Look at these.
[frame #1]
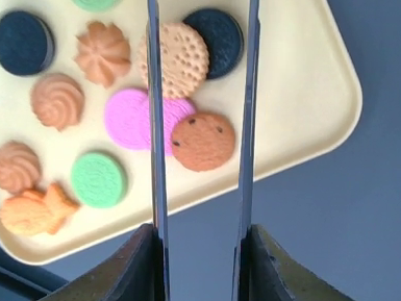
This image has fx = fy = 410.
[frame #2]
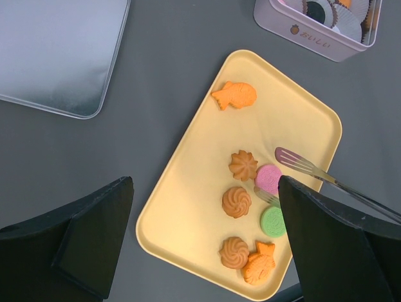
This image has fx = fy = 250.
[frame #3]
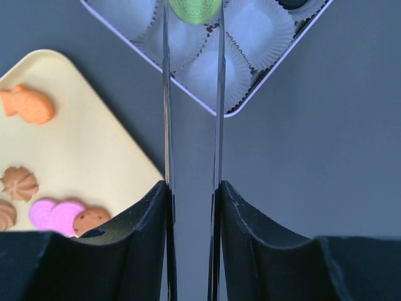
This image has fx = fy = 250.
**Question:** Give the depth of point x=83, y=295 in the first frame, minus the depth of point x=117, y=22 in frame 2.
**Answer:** -23.7 centimeters

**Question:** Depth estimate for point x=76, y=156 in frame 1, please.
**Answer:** 31.8 centimeters

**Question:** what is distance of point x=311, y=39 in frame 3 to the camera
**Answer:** 26.5 centimeters

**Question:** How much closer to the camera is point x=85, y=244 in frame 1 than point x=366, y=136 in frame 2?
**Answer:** 10.4 centimeters

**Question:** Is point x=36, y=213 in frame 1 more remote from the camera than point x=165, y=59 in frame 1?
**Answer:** yes

